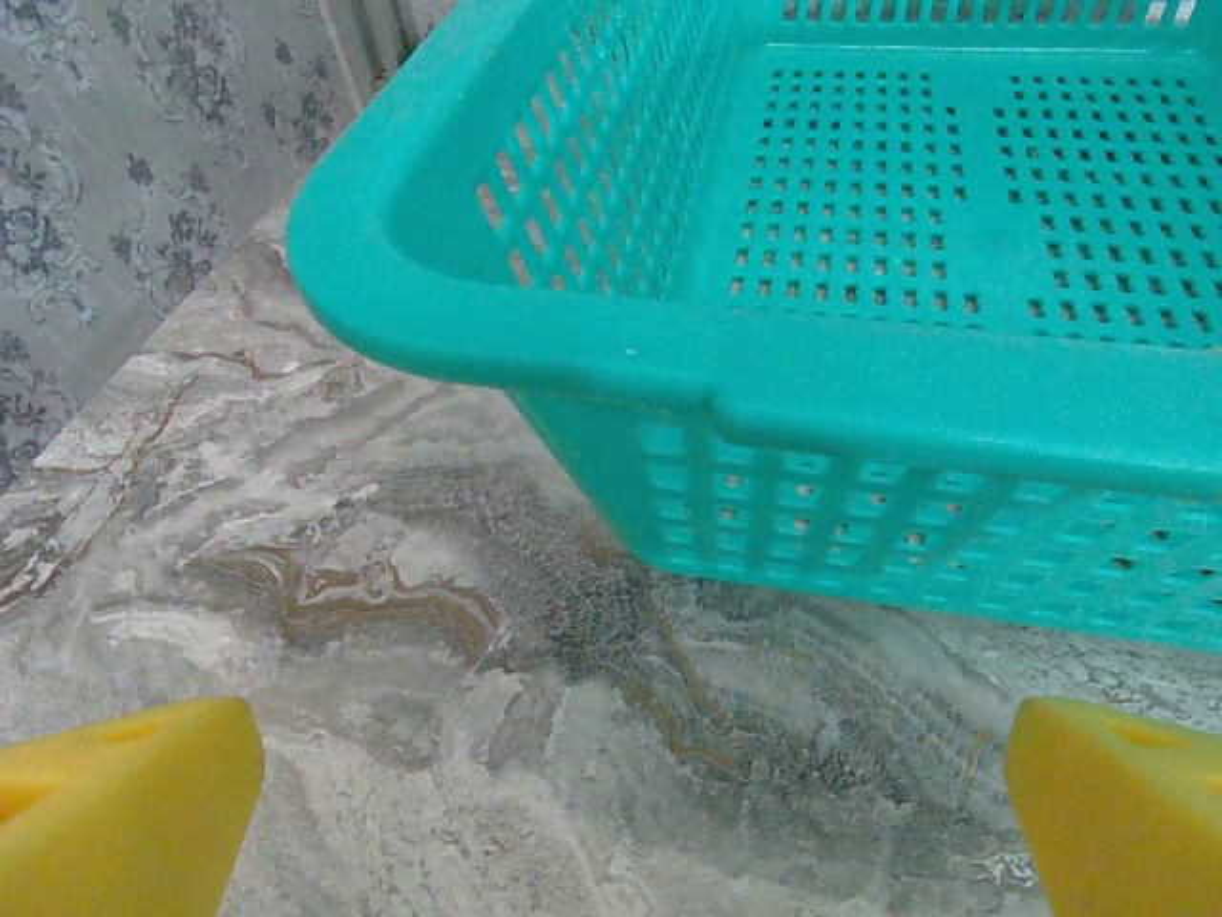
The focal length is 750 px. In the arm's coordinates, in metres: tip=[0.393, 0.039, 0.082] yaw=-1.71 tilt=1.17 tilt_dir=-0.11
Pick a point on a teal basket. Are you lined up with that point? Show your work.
Teal basket: pixel (842, 285)
Where the gripper would land if lowered straight down: (652, 870)
Offset right in the picture ≈ 0.065 m
Offset up in the picture ≈ 0.165 m
Picture right, in the arm's axes = (cos(yaw), sin(yaw)) = (cos(-1.71), sin(-1.71)) = (-0.139, -0.990)
Picture up, in the arm's axes = (-sin(yaw), cos(yaw)) = (0.990, -0.139)
Move = offset right × picture right + offset up × picture up = 0.065 × (-0.139, -0.990) + 0.165 × (0.990, -0.139) = (0.154, -0.087) m
New position = tip + move = (0.393, 0.039) + (0.154, -0.087) = (0.547, -0.048) m
Distance to move = √(0.154² + (-0.087)²) = 0.177 m
Lined up (within 0.02 m)? 0.177 ≥ 0.02, so no
